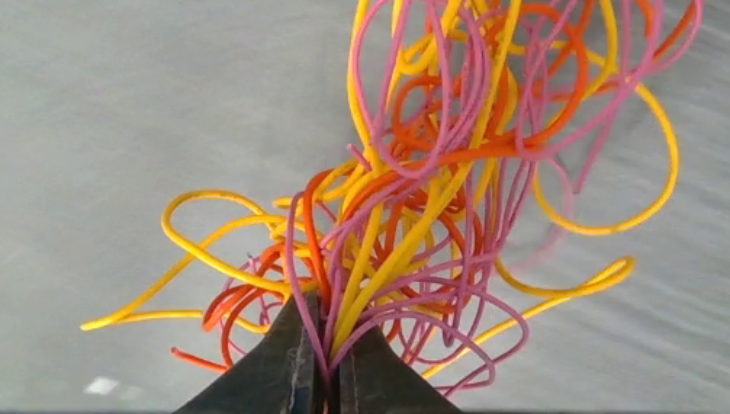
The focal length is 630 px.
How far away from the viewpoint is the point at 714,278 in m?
0.196

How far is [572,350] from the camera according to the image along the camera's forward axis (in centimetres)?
21.8

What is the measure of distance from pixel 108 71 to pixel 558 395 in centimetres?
19.3

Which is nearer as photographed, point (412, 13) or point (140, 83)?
point (412, 13)

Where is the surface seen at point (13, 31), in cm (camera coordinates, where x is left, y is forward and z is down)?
(11.8, 20.7, -5.9)

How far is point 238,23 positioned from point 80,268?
0.123 metres

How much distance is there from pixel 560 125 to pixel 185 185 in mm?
127

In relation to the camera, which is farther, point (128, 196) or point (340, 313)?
point (128, 196)

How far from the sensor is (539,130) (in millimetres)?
178

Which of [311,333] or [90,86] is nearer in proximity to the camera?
[311,333]

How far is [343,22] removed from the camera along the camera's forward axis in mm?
185

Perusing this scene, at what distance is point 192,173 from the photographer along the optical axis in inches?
8.55

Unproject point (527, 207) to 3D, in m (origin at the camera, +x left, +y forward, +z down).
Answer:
(-0.051, 0.198, 0.000)

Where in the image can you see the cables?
[449, 179]

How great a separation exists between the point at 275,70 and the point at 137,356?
143 mm

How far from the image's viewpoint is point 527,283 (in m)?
0.210

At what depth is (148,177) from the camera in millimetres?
221

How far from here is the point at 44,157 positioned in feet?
0.744
